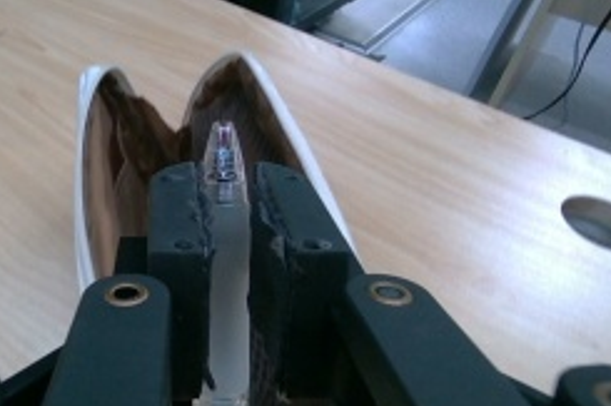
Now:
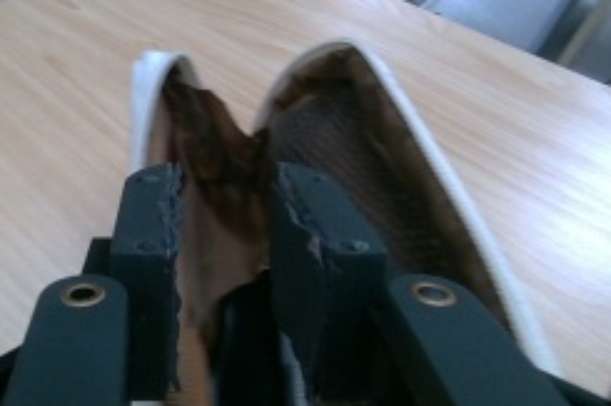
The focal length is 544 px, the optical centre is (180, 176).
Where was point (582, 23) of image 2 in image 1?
[508, 63]
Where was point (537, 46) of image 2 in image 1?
[472, 83]
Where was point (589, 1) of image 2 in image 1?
[515, 43]
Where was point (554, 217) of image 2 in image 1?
[429, 203]
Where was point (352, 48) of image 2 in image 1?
[242, 65]
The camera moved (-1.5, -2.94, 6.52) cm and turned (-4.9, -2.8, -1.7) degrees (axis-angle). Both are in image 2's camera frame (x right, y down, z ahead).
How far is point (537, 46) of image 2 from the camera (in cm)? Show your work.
Same point in image 1: (472, 83)
Lens distortion: small
Corrected for the turn = (472, 83) rotated by (4.9, 2.8, 1.7) degrees = (516, 40)
Shift in x = 516 − 537 = -21 px
Pixels from centre = 516 − 180 = 336 px
Depth = (focal length × move right − pixels from centre × move ahead) ÷ shift = (544 × (-1.5) − 336 × 6.52) ÷ (-21) = (-816 − 2190.72) ÷ (-21) = -3006.72 ÷ (-21) = 143.2 cm
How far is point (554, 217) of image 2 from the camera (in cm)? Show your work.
Same point in image 1: (429, 203)
Lens distortion: small
Corrected for the turn = (429, 203) rotated by (4.9, 2.8, 1.7) degrees = (461, 164)
Shift in x = 461 − 554 = -93 px
Pixels from centre = 461 − 180 = 281 px
Depth = (focal length × move right − pixels from centre × move ahead) ÷ shift = (544 × (-1.5) − 281 × 6.52) ÷ (-93) = (-816 − 1832.12) ÷ (-93) = -2648.12 ÷ (-93) = 28.5 cm
